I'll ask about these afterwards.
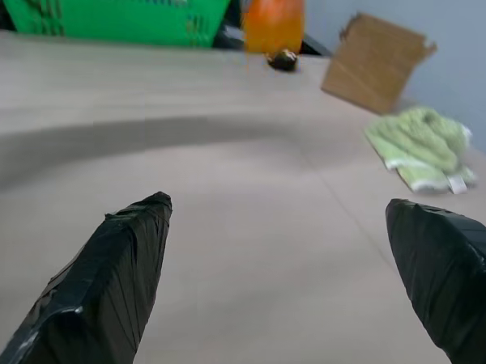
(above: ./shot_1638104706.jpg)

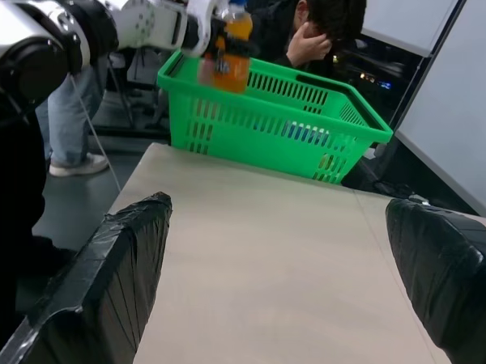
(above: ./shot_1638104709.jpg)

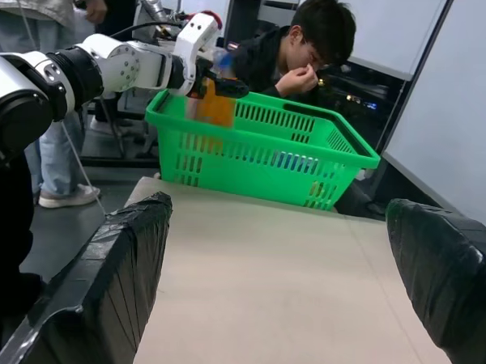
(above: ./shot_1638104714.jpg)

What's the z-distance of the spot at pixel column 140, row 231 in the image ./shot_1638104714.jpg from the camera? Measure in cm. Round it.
7

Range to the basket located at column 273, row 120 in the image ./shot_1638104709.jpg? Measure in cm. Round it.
54

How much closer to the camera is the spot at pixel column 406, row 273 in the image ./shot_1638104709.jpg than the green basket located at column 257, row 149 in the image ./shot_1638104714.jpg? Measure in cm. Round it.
46

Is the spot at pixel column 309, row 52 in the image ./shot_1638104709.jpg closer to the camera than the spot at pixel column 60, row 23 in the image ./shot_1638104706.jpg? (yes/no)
no

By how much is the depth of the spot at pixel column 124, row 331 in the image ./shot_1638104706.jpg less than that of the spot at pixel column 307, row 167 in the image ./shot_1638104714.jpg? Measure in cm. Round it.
50

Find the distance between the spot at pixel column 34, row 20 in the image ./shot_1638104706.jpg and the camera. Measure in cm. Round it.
50

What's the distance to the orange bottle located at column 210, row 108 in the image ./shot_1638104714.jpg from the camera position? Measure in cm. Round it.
56

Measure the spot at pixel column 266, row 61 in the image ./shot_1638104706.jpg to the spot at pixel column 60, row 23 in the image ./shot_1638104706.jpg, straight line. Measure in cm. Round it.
37

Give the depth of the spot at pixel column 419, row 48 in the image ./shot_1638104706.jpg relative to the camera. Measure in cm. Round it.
50

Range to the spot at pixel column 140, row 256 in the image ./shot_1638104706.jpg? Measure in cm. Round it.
7

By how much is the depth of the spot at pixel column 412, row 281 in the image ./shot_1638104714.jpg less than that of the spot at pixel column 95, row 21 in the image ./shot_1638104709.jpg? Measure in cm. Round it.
22

